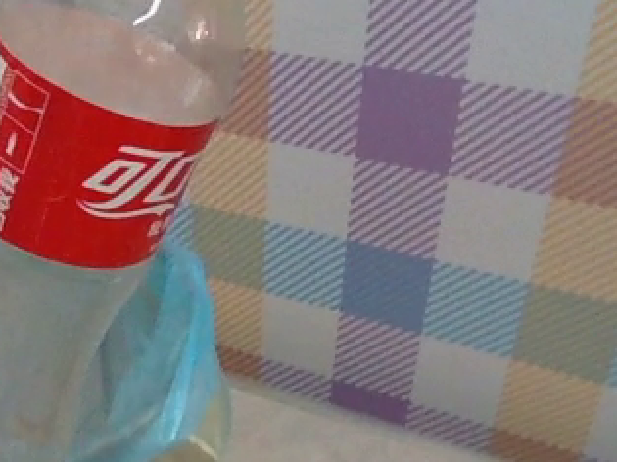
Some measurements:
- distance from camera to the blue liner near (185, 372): 38 cm.
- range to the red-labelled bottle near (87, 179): 18 cm.
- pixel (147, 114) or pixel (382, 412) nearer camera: Pixel (147, 114).
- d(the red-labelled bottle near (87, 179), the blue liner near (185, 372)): 22 cm.
